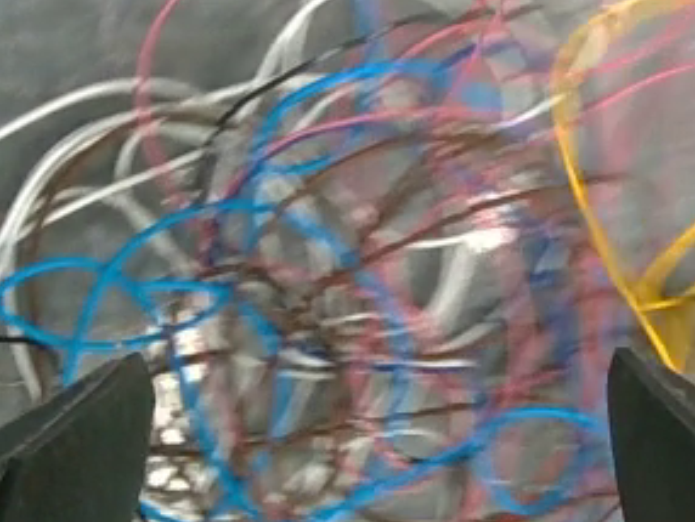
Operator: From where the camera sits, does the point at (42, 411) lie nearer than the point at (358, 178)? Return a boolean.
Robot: true
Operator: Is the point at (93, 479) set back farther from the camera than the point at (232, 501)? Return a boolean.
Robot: false
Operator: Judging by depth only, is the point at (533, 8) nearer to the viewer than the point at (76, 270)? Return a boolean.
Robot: false
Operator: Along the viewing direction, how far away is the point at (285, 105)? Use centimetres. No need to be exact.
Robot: about 23 cm
